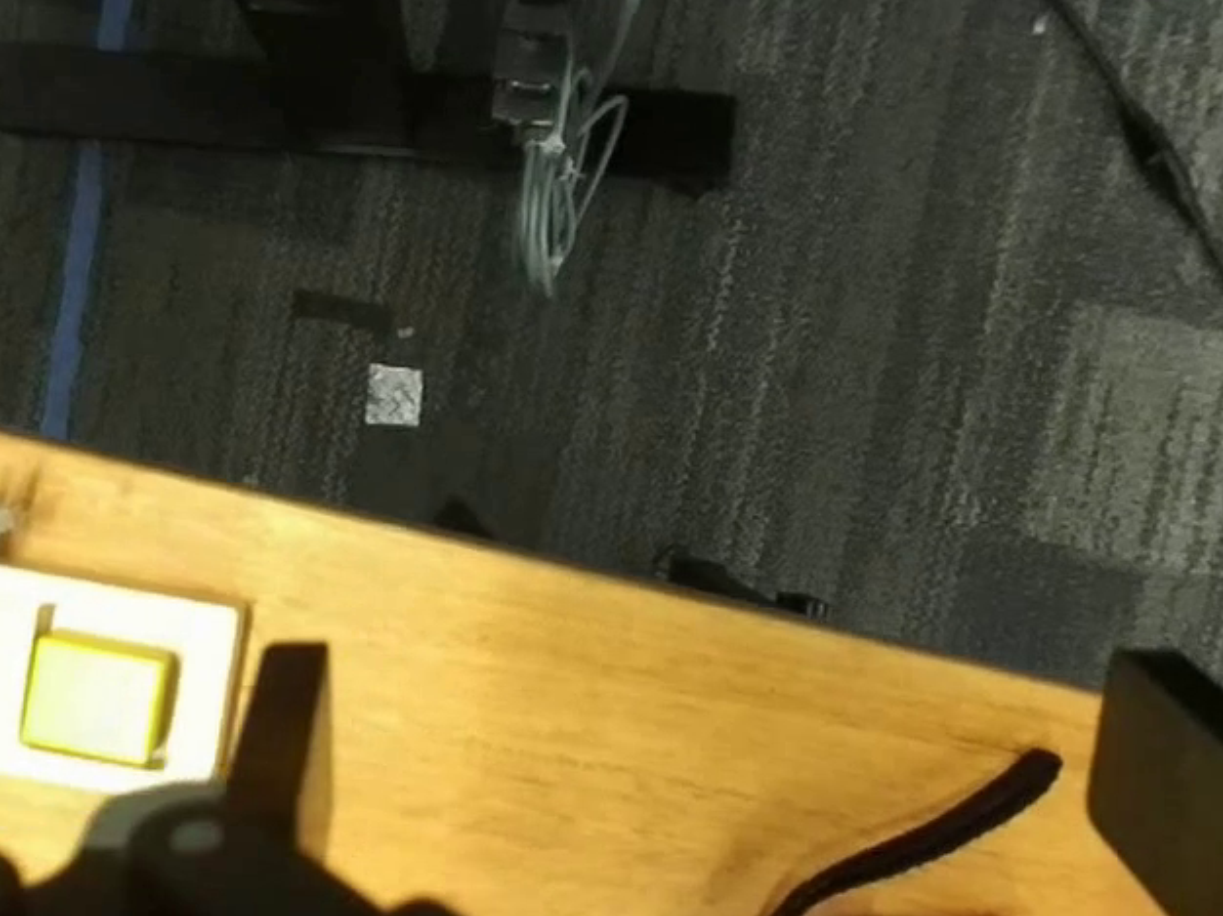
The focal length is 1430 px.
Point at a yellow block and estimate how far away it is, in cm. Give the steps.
Location: (102, 680)
Edge pixels: (28, 686), (167, 709)
Apparent size = √((167 − 28)² + (709 − 686)²) = 141 px
Physical size ≈ 3.6 cm
Depth = focal length × physical size / apparent size = 1430 × 3.6 / 141 = 36.5 cm
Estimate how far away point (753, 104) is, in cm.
122.4
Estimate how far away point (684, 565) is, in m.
1.29
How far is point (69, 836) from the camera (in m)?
0.39
